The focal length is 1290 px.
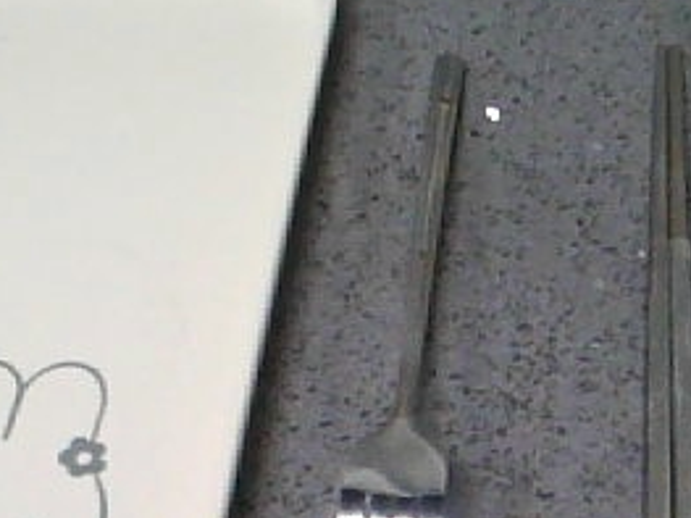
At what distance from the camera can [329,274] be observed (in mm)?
345

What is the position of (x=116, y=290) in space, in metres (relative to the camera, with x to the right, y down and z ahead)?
(-0.061, 0.009, 0.346)

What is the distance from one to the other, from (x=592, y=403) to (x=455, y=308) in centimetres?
4.4

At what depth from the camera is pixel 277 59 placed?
0.393 m

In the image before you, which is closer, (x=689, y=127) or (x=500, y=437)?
(x=500, y=437)

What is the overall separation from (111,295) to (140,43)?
96mm

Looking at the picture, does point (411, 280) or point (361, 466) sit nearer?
point (361, 466)

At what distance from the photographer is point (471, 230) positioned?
0.350m

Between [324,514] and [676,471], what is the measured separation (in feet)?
0.269

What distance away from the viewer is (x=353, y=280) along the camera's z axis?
1.124ft

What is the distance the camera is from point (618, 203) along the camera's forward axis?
350 millimetres

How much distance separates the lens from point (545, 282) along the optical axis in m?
0.336

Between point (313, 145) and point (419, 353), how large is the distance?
0.264 ft

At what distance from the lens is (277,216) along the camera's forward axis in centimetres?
34.1

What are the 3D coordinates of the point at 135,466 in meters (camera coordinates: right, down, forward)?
(-0.051, 0.050, 0.310)

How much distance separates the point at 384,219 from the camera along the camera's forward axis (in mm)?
355

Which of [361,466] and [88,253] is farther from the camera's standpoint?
[88,253]

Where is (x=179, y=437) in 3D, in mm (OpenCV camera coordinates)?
(-40, 44, 314)

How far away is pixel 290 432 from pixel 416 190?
0.083 metres

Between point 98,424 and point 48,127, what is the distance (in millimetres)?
107

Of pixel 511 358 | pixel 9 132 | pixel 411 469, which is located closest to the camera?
pixel 411 469

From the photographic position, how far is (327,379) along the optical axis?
1.062ft

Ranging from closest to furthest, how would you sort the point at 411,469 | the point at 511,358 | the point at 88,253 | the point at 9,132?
the point at 411,469 < the point at 511,358 < the point at 88,253 < the point at 9,132
